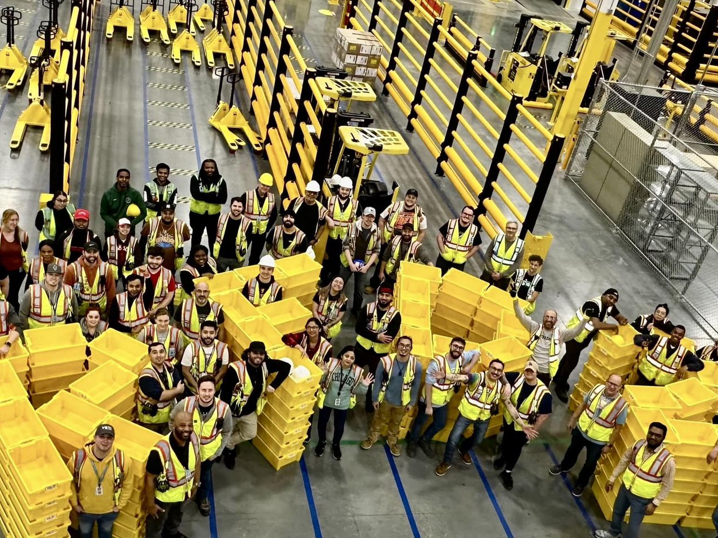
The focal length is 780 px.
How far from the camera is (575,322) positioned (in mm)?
9073

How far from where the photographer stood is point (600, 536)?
786 centimetres

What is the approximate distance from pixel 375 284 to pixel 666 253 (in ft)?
18.4

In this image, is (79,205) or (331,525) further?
(79,205)

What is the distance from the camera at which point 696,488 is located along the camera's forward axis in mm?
7975

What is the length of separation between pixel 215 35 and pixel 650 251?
38.2ft

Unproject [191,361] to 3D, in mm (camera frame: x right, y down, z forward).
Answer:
(-1577, 874, 7295)

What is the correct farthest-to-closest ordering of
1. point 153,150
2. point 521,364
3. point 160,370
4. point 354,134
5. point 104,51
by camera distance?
point 104,51 > point 153,150 > point 354,134 > point 521,364 > point 160,370

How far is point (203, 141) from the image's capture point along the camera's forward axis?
47.8 ft

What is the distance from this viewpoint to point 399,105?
17.2 metres

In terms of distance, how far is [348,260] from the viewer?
1009 centimetres

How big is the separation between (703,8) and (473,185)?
15.9 metres

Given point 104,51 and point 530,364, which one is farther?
point 104,51

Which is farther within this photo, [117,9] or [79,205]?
[117,9]

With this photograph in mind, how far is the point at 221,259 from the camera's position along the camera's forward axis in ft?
32.6

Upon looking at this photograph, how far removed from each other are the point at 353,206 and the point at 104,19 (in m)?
13.3

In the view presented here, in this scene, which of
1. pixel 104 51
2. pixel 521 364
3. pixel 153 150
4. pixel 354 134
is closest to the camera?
pixel 521 364

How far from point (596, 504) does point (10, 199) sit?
353 inches

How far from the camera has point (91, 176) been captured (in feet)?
41.5

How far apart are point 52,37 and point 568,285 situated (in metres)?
11.6

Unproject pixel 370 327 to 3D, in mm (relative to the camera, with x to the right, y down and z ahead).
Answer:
(122, 625, 8410)

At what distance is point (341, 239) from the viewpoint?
10.3 m

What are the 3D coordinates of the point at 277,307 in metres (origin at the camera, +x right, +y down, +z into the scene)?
(-0.90, 0.43, 8.63)
